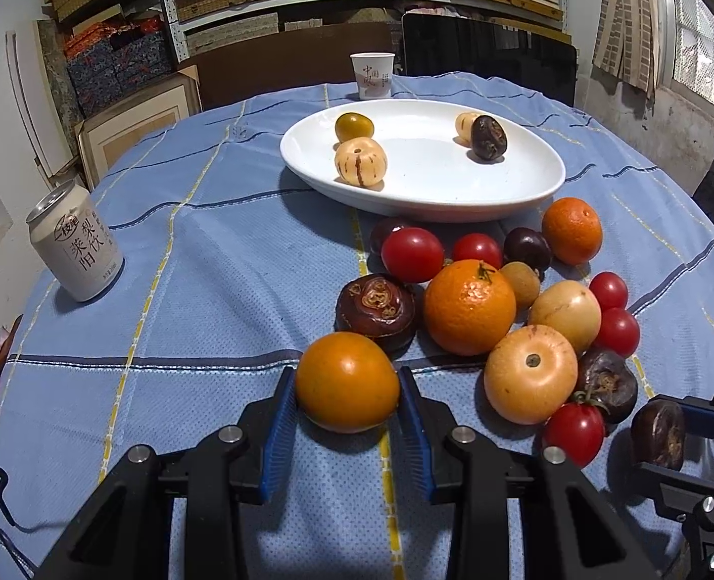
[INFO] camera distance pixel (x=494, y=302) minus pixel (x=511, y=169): -12.9 centimeters
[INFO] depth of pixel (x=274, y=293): 17.6 centimeters
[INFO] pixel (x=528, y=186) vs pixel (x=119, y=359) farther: pixel (x=528, y=186)
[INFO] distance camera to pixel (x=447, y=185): 24.0 centimeters
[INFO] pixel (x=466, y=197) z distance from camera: 22.7 centimeters
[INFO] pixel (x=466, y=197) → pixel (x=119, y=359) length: 27.5 centimeters
